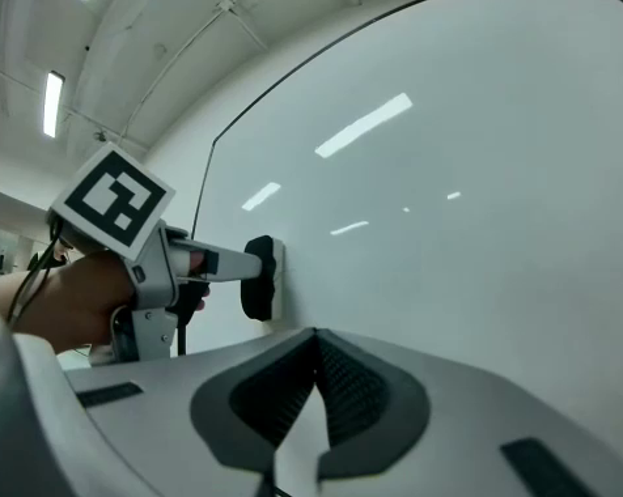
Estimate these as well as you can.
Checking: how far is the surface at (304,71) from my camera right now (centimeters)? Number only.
36.2
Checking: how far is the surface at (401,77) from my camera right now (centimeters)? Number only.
20.4
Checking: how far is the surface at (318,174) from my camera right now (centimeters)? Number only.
27.0
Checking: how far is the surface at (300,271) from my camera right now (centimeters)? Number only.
26.0
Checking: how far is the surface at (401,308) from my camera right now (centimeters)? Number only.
17.4
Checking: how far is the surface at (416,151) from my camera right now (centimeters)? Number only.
18.4
